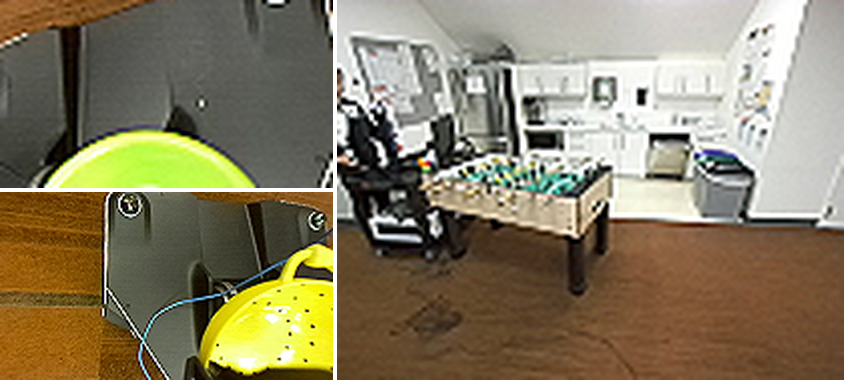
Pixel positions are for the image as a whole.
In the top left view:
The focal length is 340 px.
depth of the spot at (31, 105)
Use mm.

It's 638 mm away.

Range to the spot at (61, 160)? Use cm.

About 55 cm.

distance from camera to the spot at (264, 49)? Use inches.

Depth: 17 in.

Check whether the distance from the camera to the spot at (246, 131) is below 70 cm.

Yes.

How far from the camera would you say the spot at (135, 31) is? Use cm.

Maybe 57 cm.

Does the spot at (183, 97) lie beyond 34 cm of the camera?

Yes.

